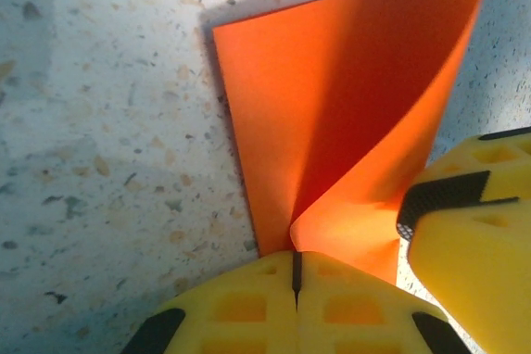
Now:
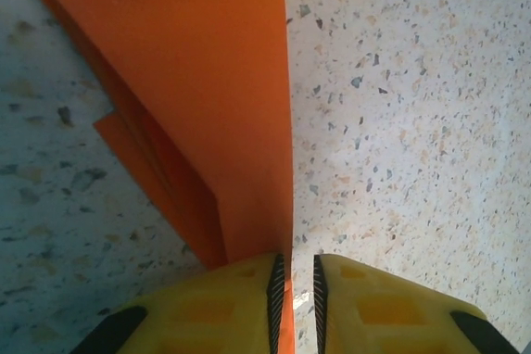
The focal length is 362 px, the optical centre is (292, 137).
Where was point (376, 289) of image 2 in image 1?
on the gripper
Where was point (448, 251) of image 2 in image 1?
out of view
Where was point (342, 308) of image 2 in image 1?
on the gripper
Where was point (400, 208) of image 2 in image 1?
out of view
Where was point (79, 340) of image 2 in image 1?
on the gripper
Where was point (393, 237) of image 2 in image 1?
out of view
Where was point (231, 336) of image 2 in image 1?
on the gripper
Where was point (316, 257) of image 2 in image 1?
on the gripper
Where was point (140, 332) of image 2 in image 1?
on the gripper
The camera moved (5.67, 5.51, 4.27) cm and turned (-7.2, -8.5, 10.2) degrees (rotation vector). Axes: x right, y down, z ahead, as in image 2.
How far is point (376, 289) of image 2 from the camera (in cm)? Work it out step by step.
Same point in image 1: it moves with the camera, so can't triangulate
Depth by eye: about 7.0 cm
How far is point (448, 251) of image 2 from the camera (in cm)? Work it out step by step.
Same point in image 1: out of view, so can't triangulate
Depth by eye: about 15.9 cm
